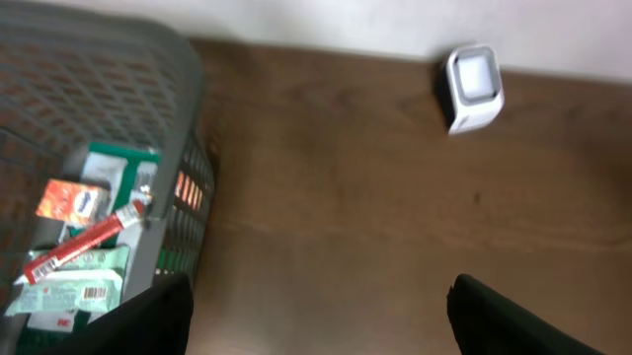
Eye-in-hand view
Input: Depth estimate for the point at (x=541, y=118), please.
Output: Around 60.6 cm.
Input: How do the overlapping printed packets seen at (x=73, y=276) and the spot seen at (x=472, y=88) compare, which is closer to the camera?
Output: The overlapping printed packets.
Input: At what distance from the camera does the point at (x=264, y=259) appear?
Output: Around 49.8 cm.
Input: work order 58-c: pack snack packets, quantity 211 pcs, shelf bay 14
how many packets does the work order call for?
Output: the work order calls for 211 pcs.
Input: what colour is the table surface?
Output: the table surface is brown.
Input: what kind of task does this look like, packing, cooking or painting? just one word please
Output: packing
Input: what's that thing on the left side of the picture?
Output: it's a grey plastic basket with slotted sides.
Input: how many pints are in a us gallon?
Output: 8 pints
